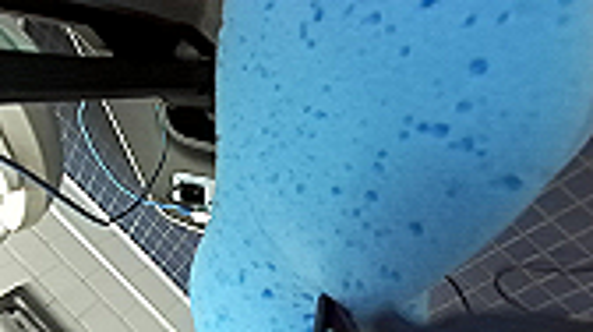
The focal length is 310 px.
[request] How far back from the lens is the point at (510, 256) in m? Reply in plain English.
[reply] The z-distance from the camera to the point at (510, 256) is 0.584m.
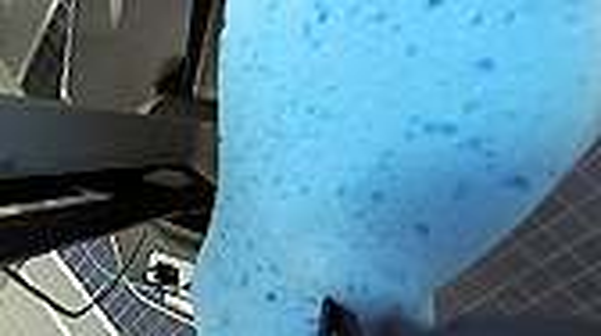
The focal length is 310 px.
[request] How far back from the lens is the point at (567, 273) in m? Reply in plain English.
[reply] The z-distance from the camera to the point at (567, 273) is 0.517m.
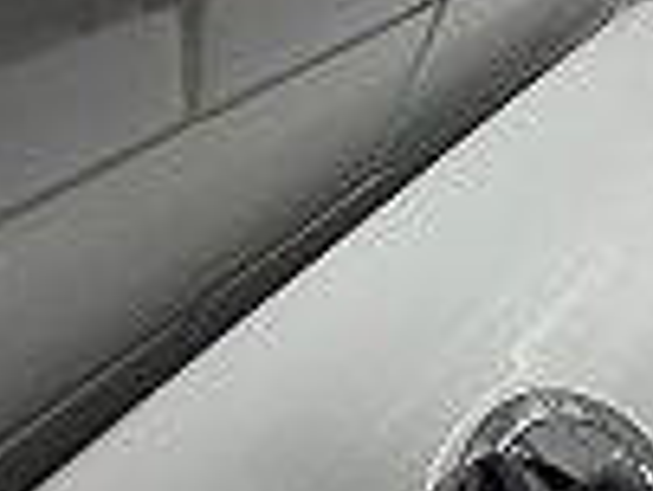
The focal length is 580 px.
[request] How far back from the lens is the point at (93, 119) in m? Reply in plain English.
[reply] The z-distance from the camera to the point at (93, 119) is 0.105m.
